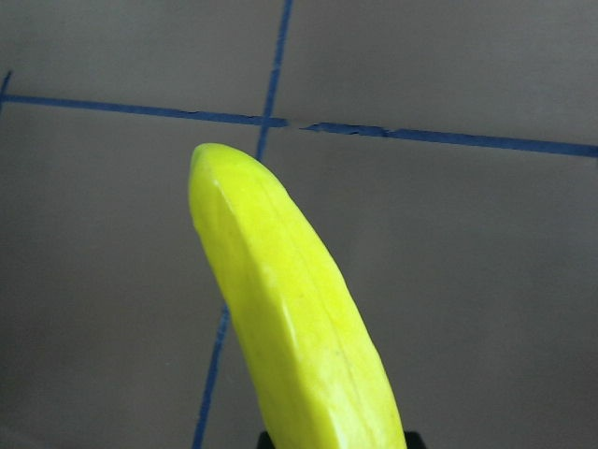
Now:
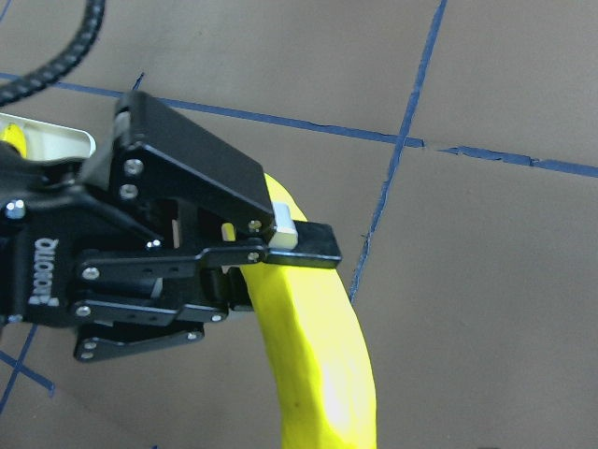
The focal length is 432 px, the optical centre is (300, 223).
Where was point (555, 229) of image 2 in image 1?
[408, 197]
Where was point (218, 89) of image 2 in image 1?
[86, 82]
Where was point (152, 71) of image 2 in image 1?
[19, 68]
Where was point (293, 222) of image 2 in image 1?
moved
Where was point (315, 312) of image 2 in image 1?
moved
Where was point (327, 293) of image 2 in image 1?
moved
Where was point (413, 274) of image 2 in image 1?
hidden
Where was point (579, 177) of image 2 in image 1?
[427, 143]
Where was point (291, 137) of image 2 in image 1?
[162, 128]
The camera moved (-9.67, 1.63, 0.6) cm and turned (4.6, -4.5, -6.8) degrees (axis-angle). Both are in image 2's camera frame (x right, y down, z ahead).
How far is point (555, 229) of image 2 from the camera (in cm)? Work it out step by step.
Match in image 1: (408, 197)
Lens distortion: small
With the camera's turn undone = (408, 197) rotated by (-4.6, 4.5, 6.8) degrees = (445, 247)
Parallax in x = 445 − 555 = -110 px
Pixels from centre = 445 − 300 = 145 px
Depth = (focal length × move right − pixels from centre × move ahead) ÷ parallax = (432 × (-9.67) − 145 × 0.6) ÷ (-110) = (-4177.44 − 87) ÷ (-110) = -4264.44 ÷ (-110) = 38.8 cm
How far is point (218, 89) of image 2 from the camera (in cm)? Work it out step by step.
Match in image 1: (86, 82)
Lens distortion: small
With the camera's turn undone = (86, 82) rotated by (-4.6, 4.5, 6.8) degrees = (146, 103)
Parallax in x = 146 − 218 = -72 px
Pixels from centre = 146 − 300 = -154 px
Depth = (focal length × move right − pixels from centre × move ahead) ÷ parallax = (432 × (-9.67) − (-154) × 0.6) ÷ (-72) = (-4177.44 − (-92.4)) ÷ (-72) = -4085.04 ÷ (-72) = 56.7 cm
